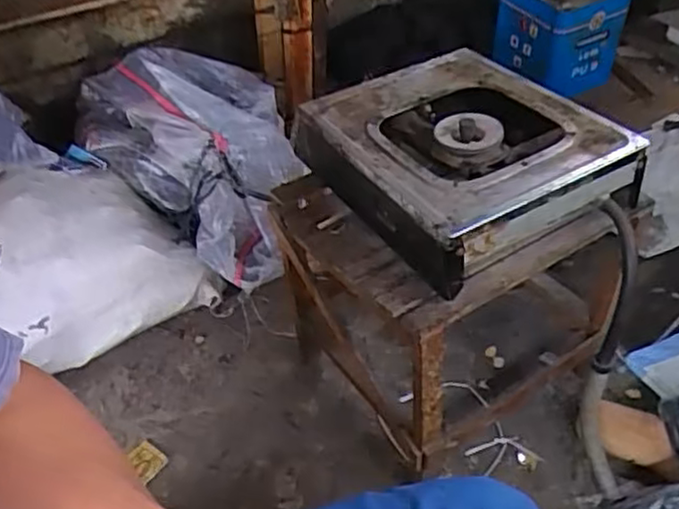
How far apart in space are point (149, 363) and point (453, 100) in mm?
695

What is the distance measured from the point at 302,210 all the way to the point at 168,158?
407mm

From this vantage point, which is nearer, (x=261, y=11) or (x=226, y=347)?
(x=226, y=347)

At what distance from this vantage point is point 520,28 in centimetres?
178.7

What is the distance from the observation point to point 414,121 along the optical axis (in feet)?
3.002

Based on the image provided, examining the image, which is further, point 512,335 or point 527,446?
point 512,335

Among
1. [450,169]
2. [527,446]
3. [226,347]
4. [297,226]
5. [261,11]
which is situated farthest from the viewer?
[261,11]

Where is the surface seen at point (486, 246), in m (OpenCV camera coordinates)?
(0.152, -0.008, 0.704)

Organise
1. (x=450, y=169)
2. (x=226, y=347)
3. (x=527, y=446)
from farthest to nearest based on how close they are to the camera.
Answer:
(x=226, y=347), (x=527, y=446), (x=450, y=169)

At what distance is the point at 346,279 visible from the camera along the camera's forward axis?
0.823 meters

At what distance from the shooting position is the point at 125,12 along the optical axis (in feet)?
5.203

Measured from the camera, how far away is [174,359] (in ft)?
3.931

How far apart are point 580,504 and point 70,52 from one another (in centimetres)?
140.1

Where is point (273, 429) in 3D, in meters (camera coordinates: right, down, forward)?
(-0.103, 0.276, 1.070)

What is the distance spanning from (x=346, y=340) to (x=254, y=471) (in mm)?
279

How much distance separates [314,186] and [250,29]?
0.869 metres

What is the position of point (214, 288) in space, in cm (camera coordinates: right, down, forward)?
(-22.7, 6.3, 123.8)

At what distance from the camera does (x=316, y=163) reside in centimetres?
91.0

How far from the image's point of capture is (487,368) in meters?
1.137

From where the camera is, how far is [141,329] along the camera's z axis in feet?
3.957

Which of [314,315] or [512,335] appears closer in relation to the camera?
[314,315]

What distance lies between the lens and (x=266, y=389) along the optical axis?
1.140m

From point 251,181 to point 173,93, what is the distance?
0.686 ft
